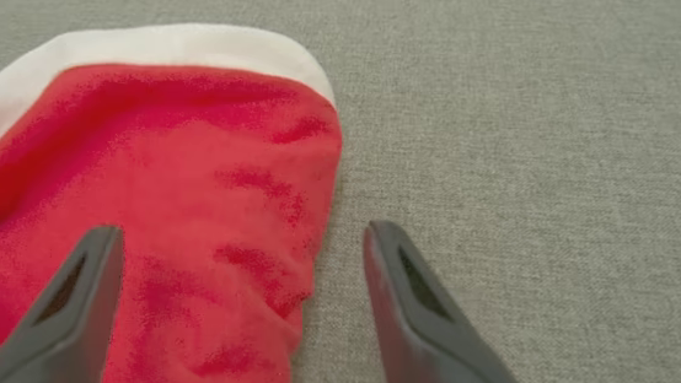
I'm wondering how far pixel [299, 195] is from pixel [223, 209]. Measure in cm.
2 centimeters
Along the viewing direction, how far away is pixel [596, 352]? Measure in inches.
6 inches
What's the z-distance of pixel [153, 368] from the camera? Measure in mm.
115 millimeters
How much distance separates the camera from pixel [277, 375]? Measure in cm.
12 centimeters
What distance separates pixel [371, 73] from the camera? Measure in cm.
24 centimeters
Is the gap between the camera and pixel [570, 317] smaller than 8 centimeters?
no
